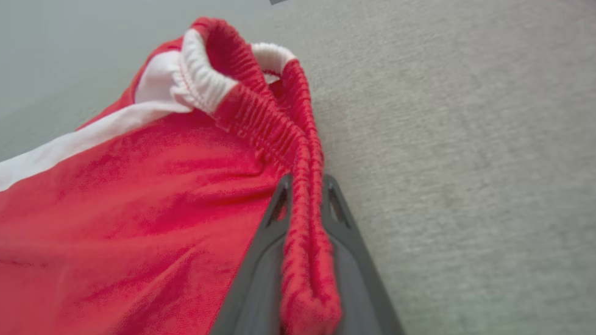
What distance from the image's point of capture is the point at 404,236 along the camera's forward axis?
95 mm

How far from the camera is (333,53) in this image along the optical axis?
176 mm

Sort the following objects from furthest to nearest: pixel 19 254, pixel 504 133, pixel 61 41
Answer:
pixel 61 41
pixel 19 254
pixel 504 133

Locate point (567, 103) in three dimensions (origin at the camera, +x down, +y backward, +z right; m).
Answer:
(-0.024, -0.104, 0.100)

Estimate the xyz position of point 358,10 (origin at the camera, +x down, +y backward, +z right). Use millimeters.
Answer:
(-111, -207, 43)

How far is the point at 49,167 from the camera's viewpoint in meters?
0.160

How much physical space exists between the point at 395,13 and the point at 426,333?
0.180 metres

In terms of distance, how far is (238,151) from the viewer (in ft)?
0.425

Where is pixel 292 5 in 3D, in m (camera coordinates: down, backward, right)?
(-0.143, -0.264, -0.005)

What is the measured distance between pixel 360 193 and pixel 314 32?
0.141 m

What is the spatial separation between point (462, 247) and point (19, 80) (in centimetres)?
96.3

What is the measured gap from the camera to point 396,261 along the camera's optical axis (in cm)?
9.1

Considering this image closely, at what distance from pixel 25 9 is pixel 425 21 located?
0.763 metres

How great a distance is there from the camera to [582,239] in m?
0.078

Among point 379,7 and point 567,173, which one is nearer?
point 567,173

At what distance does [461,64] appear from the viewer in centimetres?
13.4

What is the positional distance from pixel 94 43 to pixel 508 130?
0.768 meters

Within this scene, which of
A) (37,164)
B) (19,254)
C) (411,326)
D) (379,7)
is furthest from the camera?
(379,7)

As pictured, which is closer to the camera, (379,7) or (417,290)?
(417,290)

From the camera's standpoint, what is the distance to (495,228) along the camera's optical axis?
8.7 cm

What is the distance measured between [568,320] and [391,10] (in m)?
0.185

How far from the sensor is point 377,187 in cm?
10.9
